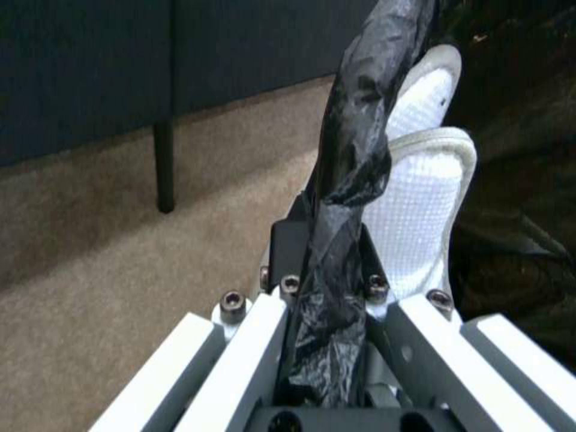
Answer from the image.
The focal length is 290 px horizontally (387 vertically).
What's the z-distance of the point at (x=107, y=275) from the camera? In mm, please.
415 millimeters
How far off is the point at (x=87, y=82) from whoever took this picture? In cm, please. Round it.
24 centimeters
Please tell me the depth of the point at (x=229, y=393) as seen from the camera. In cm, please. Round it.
6 centimeters
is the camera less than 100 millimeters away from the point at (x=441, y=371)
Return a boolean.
True
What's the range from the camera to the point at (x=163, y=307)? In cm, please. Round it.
42 centimeters
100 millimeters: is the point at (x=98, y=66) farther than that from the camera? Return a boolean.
True
